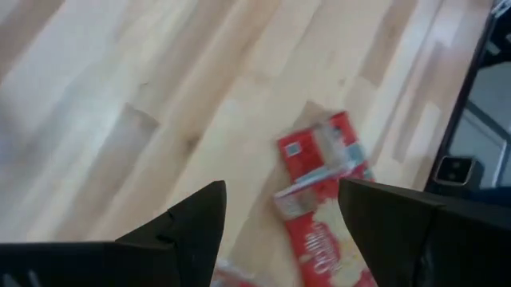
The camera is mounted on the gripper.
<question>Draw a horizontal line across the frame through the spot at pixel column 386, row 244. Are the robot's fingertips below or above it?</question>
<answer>above</answer>
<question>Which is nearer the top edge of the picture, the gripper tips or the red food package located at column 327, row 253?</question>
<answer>the gripper tips</answer>
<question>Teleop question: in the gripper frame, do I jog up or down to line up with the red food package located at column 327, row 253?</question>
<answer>down</answer>
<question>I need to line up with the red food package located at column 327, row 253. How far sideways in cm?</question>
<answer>right by 8.2</answer>
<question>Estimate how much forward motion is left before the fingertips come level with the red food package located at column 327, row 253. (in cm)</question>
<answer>17.5</answer>
